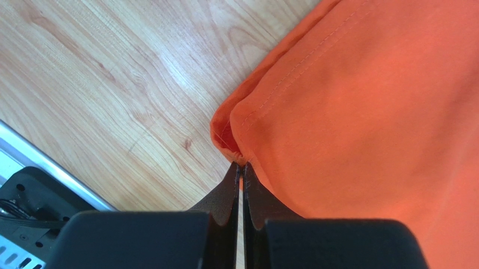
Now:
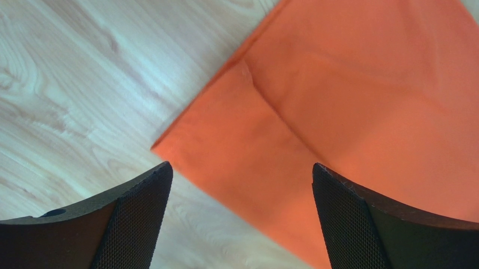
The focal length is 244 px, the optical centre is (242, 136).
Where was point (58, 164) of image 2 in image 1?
[154, 24]
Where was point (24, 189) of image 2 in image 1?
[100, 64]
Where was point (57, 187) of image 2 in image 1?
[146, 67]
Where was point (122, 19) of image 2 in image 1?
out of view
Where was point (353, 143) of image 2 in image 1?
out of view
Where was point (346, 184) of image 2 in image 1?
on the gripper
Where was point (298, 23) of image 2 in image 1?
out of view
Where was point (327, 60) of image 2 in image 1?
out of view
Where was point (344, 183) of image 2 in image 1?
on the gripper
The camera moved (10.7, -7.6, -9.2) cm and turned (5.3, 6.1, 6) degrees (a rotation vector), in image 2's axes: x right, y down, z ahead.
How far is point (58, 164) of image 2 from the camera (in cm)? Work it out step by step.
In image 1: (154, 24)
Lens distortion: small
Without the rotation = (154, 24) rotated by (-5.3, -6.1, -6) degrees = (117, 57)
Parallax in y = 57 − 164 = -107 px
Pixels from centre = 57 − 136 = -79 px
Depth = (focal length × move down − pixels from centre × move ahead) / parallax = (244 × (-7.6) − (-79) × (-9.2)) / (-107) = (-1854.4 − 726.8) / (-107) = -2581.2 / (-107) = 24.1 cm
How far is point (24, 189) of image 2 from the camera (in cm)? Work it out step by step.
In image 1: (100, 64)
Lens distortion: small
Without the rotation = (100, 64) rotated by (-5.3, -6.1, -6) degrees = (60, 101)
Parallax in y = 101 − 189 = -88 px
Pixels from centre = 101 − 136 = -35 px
Depth = (focal length × move down − pixels from centre × move ahead) / parallax = (244 × (-7.6) − (-35) × (-9.2)) / (-88) = (-1854.4 − 322) / (-88) = -2176.4 / (-88) = 24.7 cm
